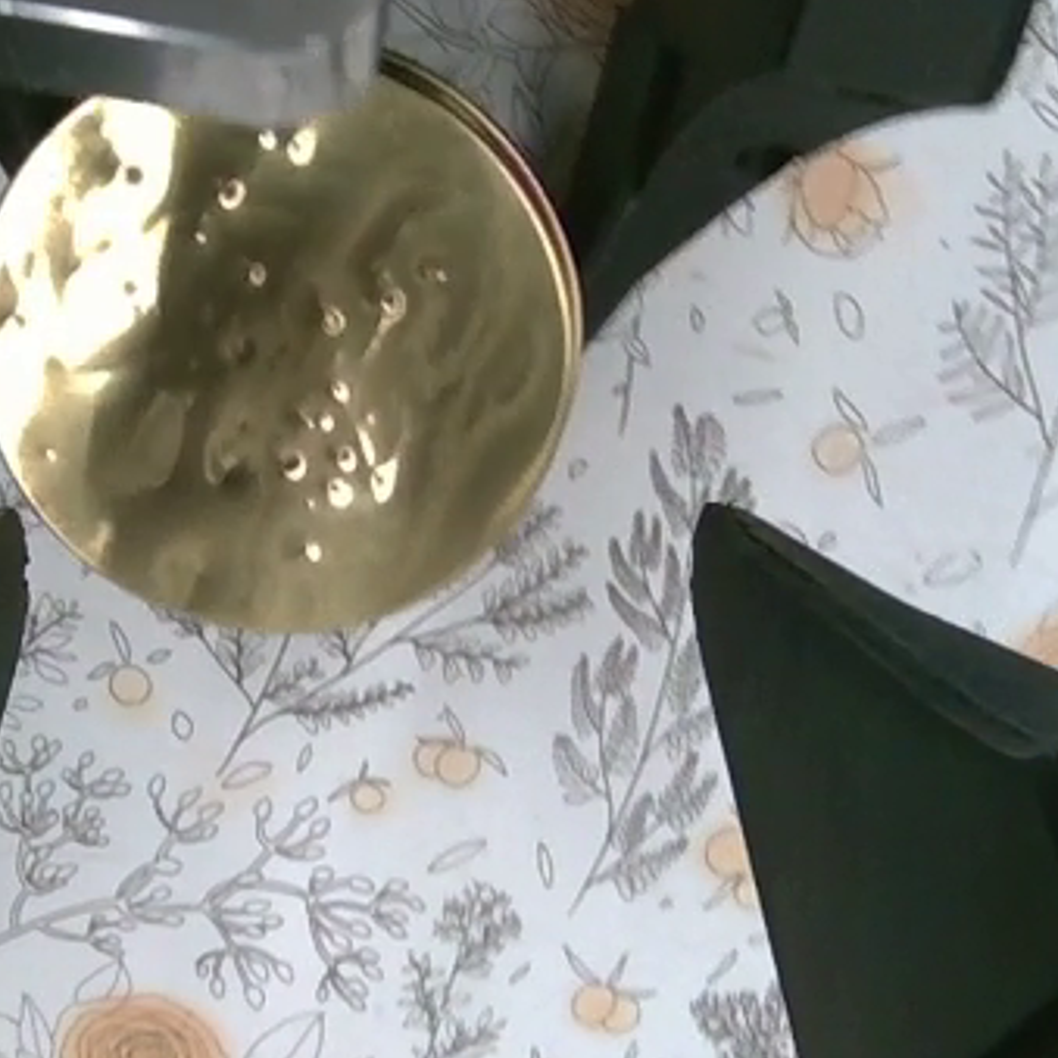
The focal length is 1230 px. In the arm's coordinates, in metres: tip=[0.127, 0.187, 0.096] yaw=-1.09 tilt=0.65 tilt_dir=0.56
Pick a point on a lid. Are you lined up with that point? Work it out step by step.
Lid: pixel (276, 351)
Where the gripper would land if lowered vertically: (372, 463)
Gap right in the picture ≈ -0.014 m
Gap up in the picture ≈ 0.016 m
Picture right, in the arm's axes = (cos(yaw), sin(yaw)) = (cos(-1.09), sin(-1.09)) = (0.462, -0.887)
Picture up, in the arm's axes = (-sin(yaw), cos(yaw)) = (0.887, 0.462)
Move = gap right · picture right + gap up · picture up = -0.014 · (0.462, -0.887) + 0.016 · (0.887, 0.462) = (0.008, 0.020) m
New position = tip + move = (0.127, 0.187) + (0.008, 0.020) = (0.135, 0.207) m
Length of the move = √(0.008² + 0.020²) = 0.022 m
Lined up (within 0.02 m)? 0.022 ≥ 0.02, so no
